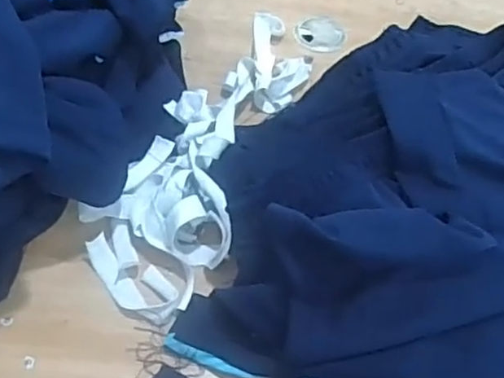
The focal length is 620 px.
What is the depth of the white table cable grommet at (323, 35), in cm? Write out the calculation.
Edges: (294, 35), (345, 35)
Physical size ≈ 6.6 cm
Size in the image = 345 - 294 = 51 px
Distance = focal length * physical size / size in the image = 620 * 6.6 / 51 = 80.2 cm
